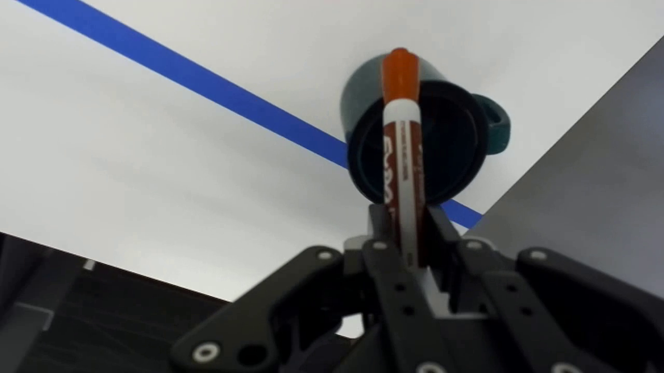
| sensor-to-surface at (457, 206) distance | 41.0 centimeters |
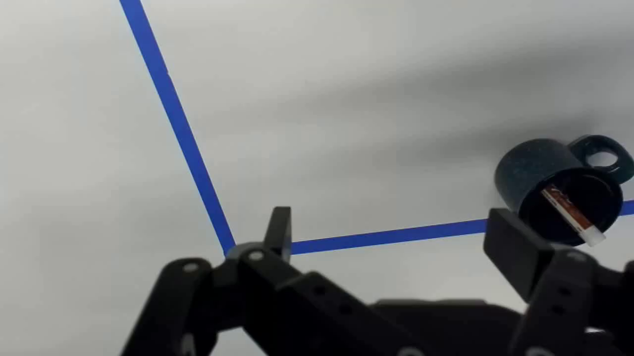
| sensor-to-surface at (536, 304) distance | 8.7 centimeters |
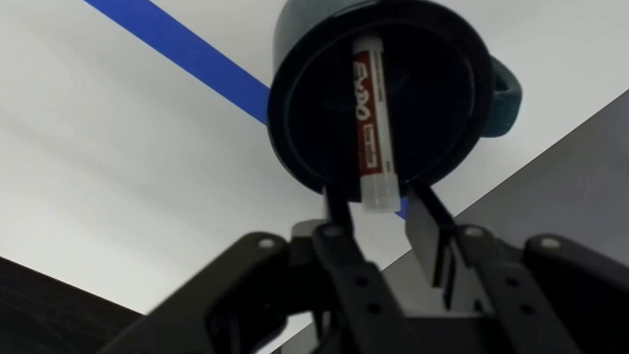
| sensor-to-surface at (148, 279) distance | 38.6 centimeters |
